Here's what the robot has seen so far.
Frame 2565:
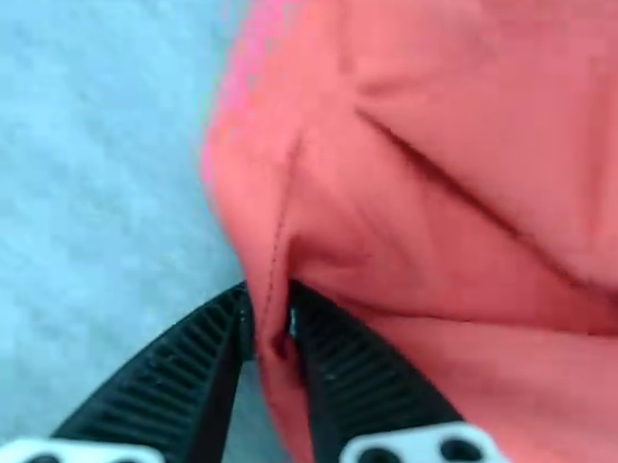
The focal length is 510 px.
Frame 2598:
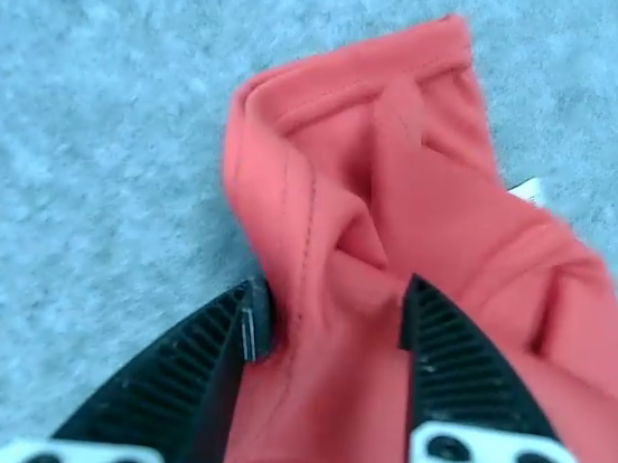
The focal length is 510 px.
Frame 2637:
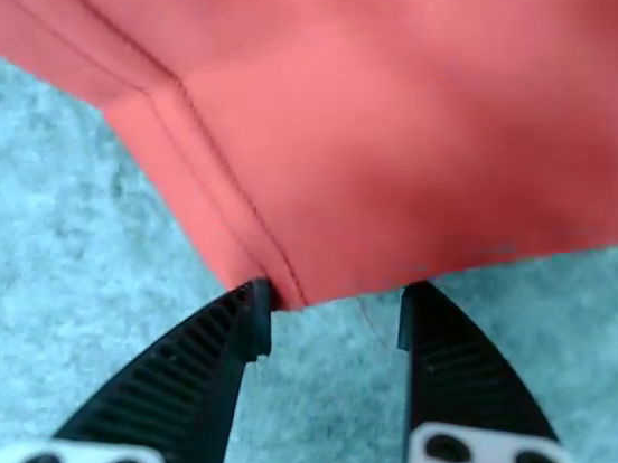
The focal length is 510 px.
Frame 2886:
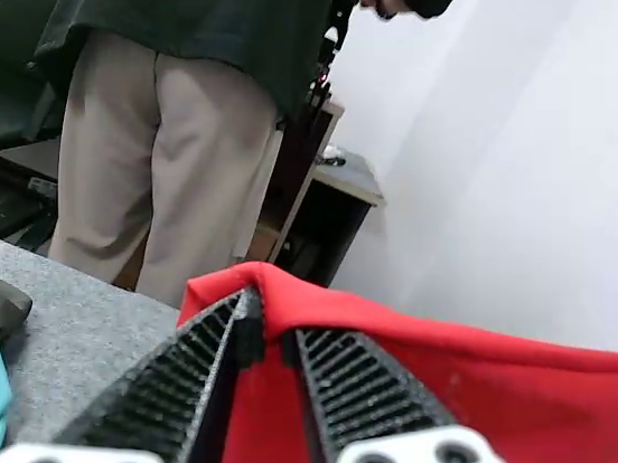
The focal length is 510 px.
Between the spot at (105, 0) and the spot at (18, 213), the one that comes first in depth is the spot at (105, 0).
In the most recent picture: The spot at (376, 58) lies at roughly 49 inches from the camera.
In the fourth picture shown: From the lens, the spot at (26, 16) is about 66 inches away.
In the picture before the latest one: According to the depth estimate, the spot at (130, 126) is 5 inches from the camera.
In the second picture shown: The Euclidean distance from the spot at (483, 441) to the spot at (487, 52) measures 6 inches.
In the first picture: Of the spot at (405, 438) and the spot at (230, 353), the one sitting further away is the spot at (230, 353).
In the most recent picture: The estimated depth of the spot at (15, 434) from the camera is 15 inches.
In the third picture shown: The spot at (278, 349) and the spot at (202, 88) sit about 3 inches from each other.
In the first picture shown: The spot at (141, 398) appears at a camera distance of 4 inches.
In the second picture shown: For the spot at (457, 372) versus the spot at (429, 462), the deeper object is the spot at (457, 372).
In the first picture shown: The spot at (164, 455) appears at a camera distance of 3 inches.
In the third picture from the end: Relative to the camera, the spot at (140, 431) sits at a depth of 3 inches.
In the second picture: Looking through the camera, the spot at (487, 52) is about 7 inches away.
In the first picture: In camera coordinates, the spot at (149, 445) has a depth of 3 inches.
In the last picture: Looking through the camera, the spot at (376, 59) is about 49 inches away.
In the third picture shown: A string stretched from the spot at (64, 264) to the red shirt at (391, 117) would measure 3 inches.
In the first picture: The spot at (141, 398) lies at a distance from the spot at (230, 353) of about 1 inch.
